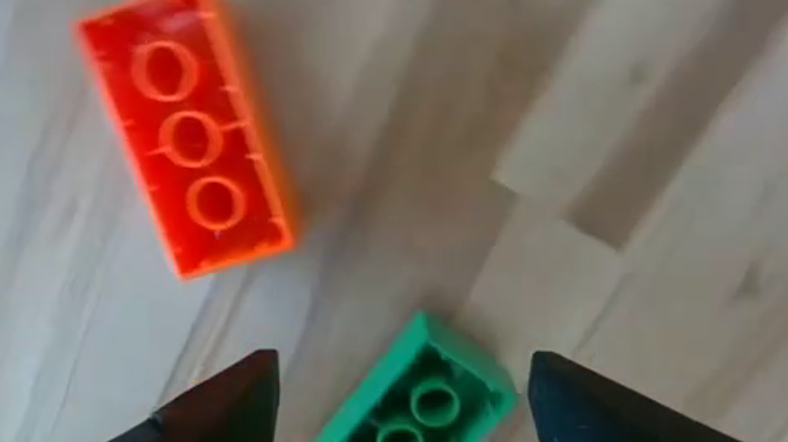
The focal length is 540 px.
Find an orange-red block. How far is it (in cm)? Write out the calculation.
Location: (158, 44)
Opposite edges: (130, 156), (255, 108)
Size in pixels = sqrt((255 - 130)**2 + (156 - 108)**2) = 134 px
Physical size ~ 3.3 cm
Depth = focal length * physical size / size in pixels = 540 * 3.3 / 134 = 13.3 cm
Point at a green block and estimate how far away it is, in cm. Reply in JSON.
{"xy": [434, 397], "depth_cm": 15.4}
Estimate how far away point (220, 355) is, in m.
0.170
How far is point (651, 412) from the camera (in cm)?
7.8
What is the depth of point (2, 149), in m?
0.152
